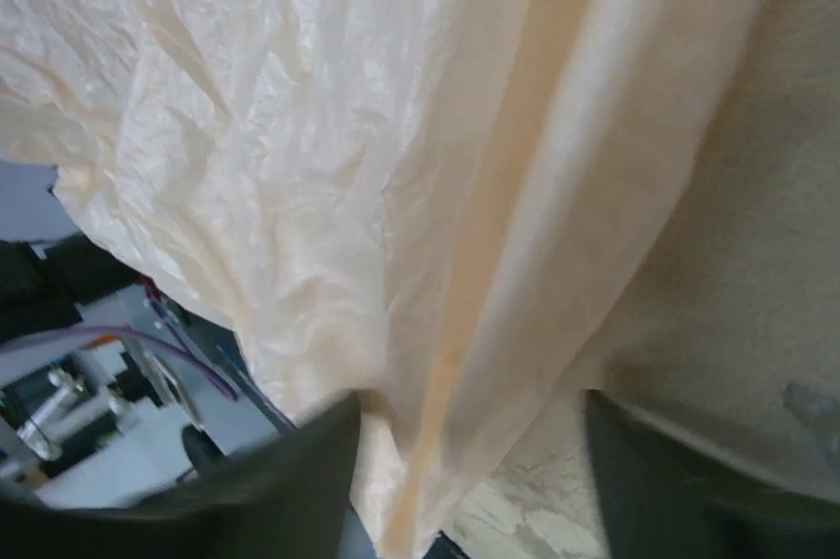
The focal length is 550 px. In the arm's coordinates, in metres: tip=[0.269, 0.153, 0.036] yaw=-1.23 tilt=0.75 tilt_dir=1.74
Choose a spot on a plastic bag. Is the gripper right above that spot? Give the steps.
Plastic bag: at (216, 124)
Going straight down, the gripper lands at: (475, 404)
Offset right in the image ≈ -0.137 m
Offset up in the image ≈ 0.039 m
Image right, in the arm's axes = (cos(yaw), sin(yaw)) = (cos(-1.23), sin(-1.23)) = (0.334, -0.942)
Image up, in the arm's axes = (-sin(yaw), cos(yaw)) = (0.942, 0.334)
Move = offset right * image right + offset up * image up = -0.137 * (0.334, -0.942) + 0.039 * (0.942, 0.334) = (-0.009, 0.142) m
New position = tip + move = (0.269, 0.153) + (-0.009, 0.142) = (0.260, 0.295) m
Length of the move = sqrt((-0.009)^2 + 0.142^2) = 0.142 m
Lined up (within 0.02 m)? 0.142 >= 0.02, so no
